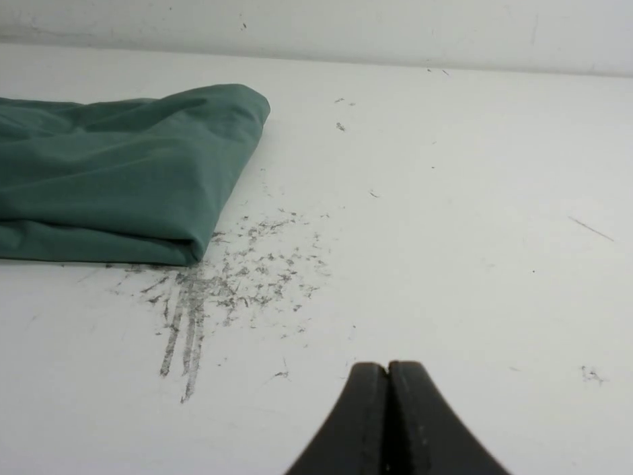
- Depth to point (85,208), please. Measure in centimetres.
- 39.3 cm.
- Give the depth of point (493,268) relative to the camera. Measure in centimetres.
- 38.4 cm.
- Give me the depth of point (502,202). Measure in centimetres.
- 45.2 cm.
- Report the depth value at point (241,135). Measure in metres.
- 0.486 m.
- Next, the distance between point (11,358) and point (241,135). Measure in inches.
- 9.2 in.
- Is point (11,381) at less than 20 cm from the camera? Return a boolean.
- False
